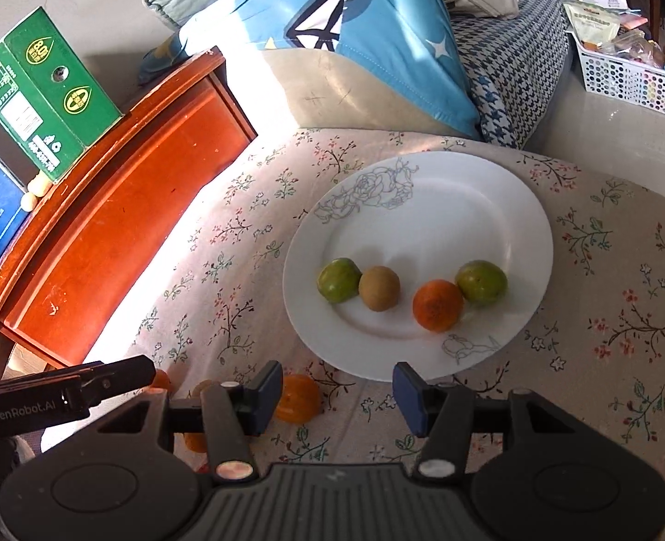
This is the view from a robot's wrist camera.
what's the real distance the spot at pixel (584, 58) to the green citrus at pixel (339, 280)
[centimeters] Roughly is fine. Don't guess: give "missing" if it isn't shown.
109

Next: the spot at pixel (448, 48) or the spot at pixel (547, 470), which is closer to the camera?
spot at pixel (547, 470)

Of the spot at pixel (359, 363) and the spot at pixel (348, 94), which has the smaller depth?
spot at pixel (359, 363)

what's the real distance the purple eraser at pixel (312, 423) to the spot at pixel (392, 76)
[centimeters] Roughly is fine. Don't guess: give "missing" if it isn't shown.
missing

